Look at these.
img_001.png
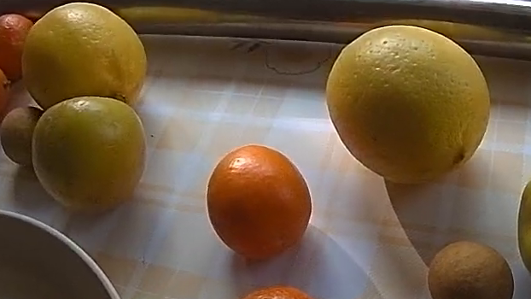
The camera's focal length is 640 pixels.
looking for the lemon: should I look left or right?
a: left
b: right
a

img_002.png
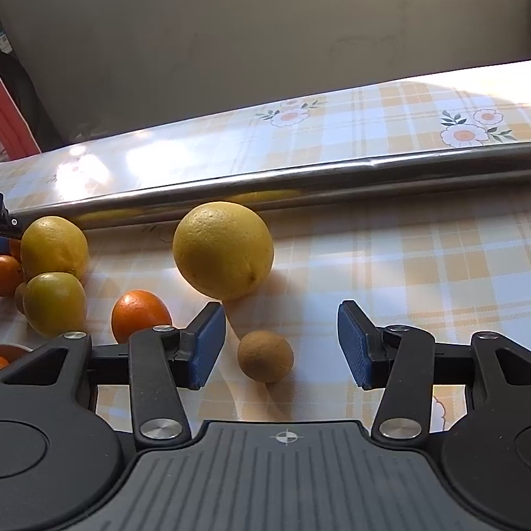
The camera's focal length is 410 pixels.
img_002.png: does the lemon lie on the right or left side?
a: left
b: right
a

